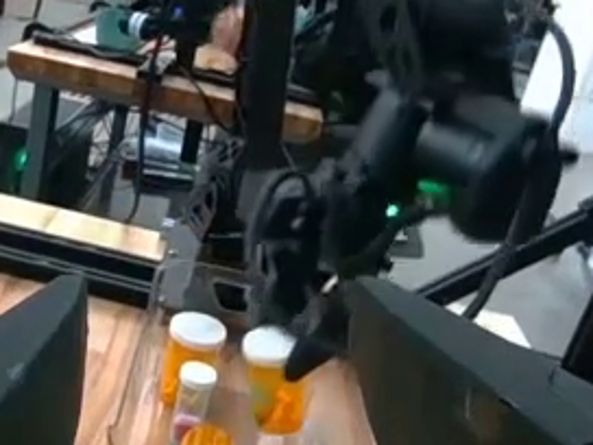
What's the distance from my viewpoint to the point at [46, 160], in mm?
Looks like 1992mm.
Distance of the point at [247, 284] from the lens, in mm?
Maybe 608mm.
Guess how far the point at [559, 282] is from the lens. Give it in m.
Depth: 3.44m.
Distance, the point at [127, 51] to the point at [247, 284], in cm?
Just about 146cm.
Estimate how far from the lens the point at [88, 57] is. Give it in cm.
177cm, roughly.
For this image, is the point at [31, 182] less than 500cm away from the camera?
yes
